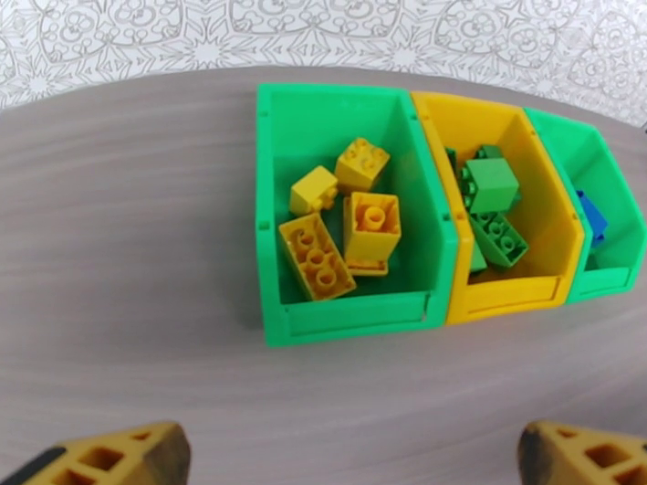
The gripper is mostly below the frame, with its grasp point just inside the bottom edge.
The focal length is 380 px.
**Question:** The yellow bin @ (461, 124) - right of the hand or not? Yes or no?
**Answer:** yes

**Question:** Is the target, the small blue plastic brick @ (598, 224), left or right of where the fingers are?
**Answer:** Going by the photo, right.

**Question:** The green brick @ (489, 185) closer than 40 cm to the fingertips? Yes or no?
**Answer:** yes

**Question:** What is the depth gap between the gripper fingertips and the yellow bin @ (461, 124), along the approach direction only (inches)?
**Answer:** 10.9 in more.

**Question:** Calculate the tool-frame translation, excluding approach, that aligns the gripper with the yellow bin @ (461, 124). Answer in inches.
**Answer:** You'd move 4.0 in right and 2.1 in up.

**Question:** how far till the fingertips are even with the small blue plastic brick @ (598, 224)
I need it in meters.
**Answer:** About 0.222 m along the axis.

